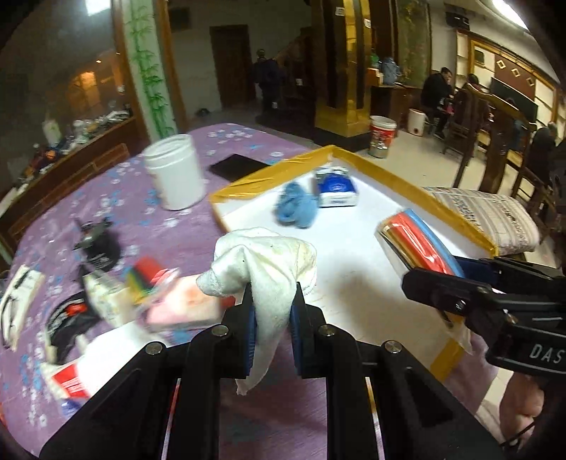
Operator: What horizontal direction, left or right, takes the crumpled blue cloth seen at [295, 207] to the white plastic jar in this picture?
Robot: left
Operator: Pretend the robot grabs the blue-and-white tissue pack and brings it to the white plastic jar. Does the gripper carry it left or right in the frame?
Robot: left
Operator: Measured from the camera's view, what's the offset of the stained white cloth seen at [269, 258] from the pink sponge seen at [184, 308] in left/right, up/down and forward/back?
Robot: right 3 in, up 2 in, back 2 in
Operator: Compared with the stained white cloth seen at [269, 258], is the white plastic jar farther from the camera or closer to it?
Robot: farther
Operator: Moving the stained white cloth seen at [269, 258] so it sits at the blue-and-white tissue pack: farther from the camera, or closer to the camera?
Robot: farther
